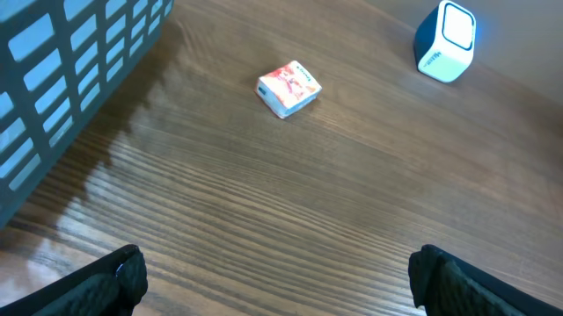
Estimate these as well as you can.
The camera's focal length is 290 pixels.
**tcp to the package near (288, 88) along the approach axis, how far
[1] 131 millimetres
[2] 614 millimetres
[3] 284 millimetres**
[3]

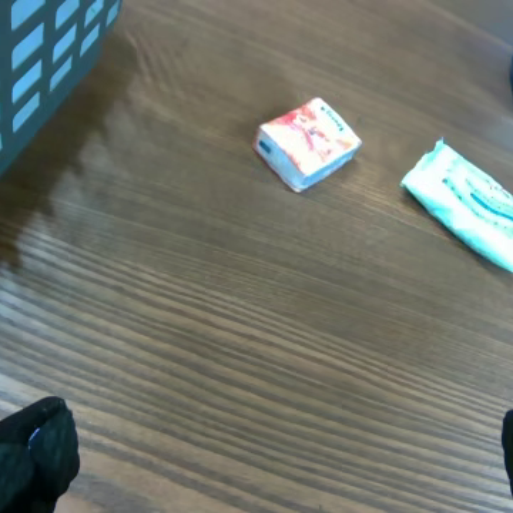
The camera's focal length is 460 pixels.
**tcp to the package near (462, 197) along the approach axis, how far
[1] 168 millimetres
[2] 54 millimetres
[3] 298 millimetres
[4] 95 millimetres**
[3]

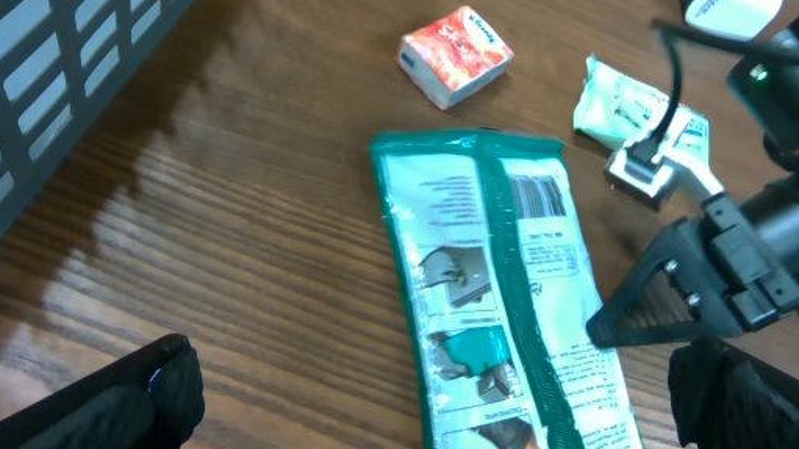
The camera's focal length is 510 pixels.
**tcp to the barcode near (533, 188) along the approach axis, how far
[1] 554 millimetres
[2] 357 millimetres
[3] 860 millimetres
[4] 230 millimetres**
[4]

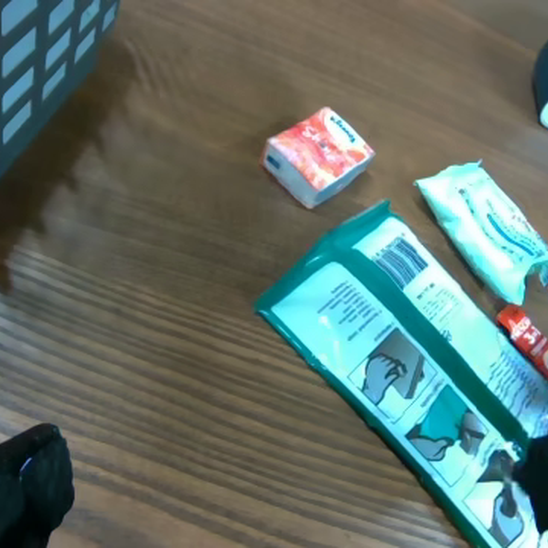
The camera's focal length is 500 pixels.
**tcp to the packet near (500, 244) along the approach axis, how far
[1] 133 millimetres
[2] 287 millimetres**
[2]

